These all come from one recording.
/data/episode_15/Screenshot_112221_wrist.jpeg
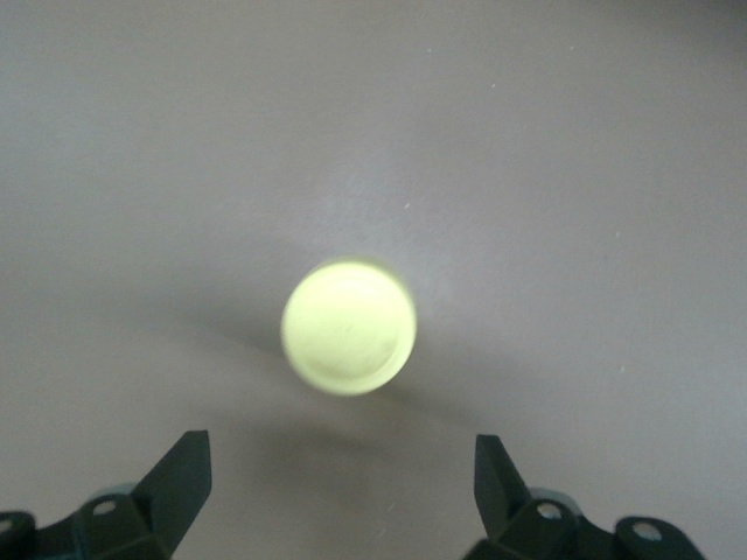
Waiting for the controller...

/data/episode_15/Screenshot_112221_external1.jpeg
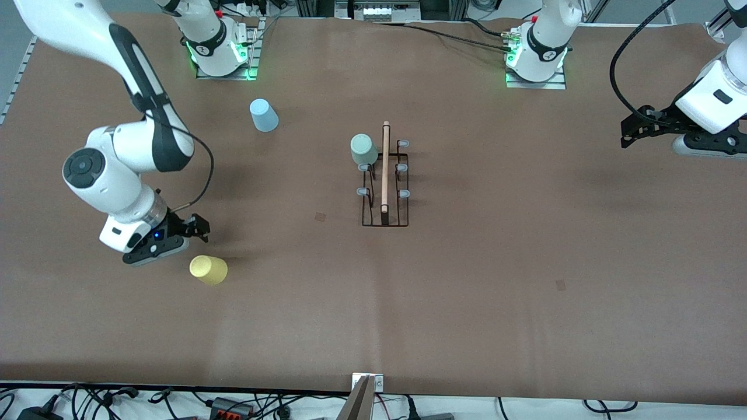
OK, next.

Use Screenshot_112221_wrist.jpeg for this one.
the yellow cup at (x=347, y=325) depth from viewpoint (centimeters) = 18.7
